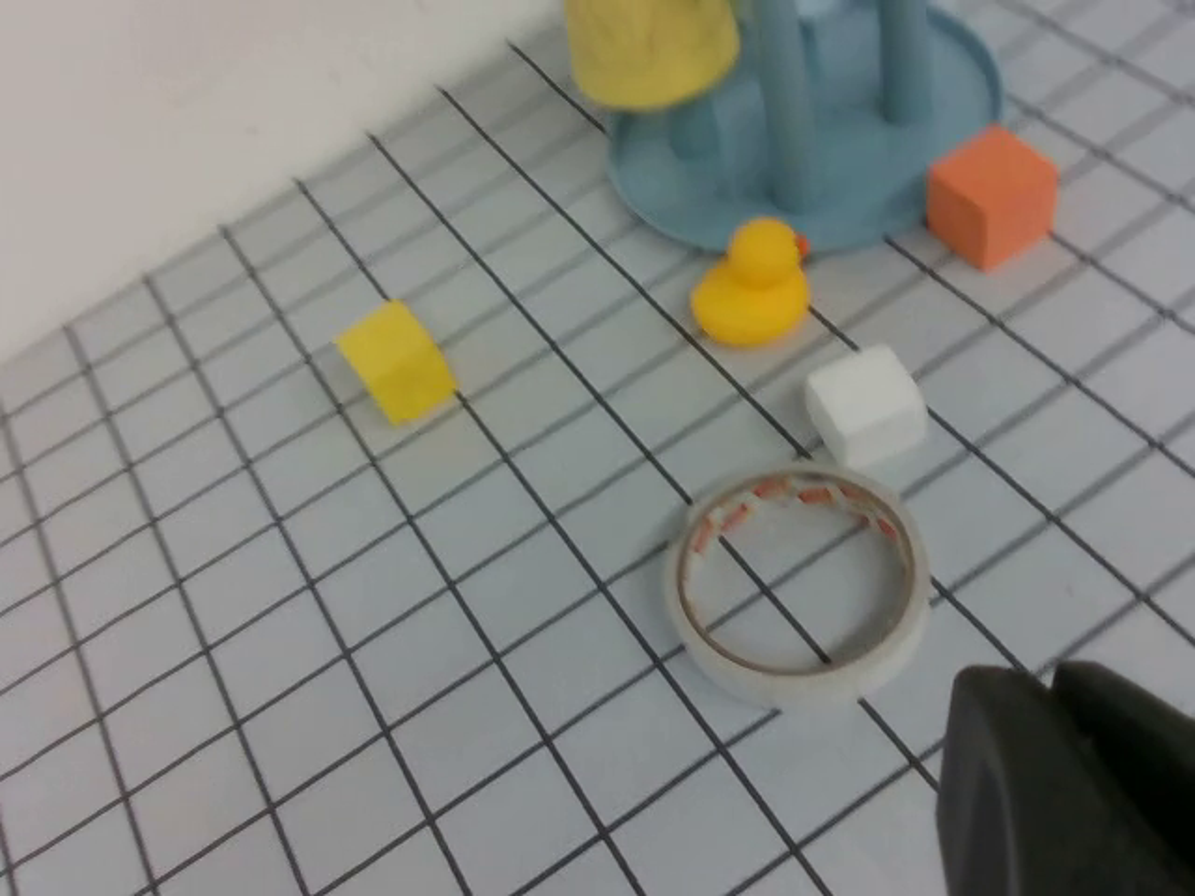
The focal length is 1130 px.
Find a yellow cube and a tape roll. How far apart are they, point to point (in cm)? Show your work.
Yellow cube: pixel (387, 346), depth: about 49.0 cm
Tape roll: pixel (824, 486), depth: about 42.2 cm
Offset in the image plane: about 18.5 cm
Depth offset = 49.0 - 42.2 = 6.8 cm
Distance = sqrt(offset in the image plane^2 + depth offset^2) = sqrt(18.5^2 + 6.8^2) = 19.7 cm
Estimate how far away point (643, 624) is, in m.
0.421
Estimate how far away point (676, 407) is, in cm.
47.8
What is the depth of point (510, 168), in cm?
59.8
